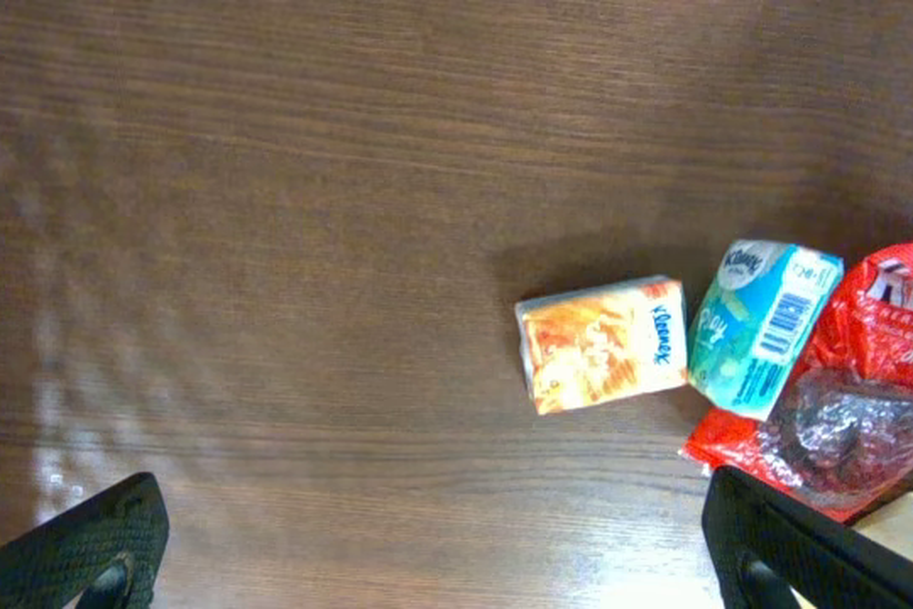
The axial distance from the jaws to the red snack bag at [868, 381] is 143 mm.
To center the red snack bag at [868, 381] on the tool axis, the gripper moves 202 mm right and 72 mm down.
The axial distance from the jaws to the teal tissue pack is 135 mm.
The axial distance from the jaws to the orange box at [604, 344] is 153 mm.
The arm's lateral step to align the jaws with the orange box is 78 mm right.
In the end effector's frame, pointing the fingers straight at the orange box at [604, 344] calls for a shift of 78 mm right and 57 mm down.
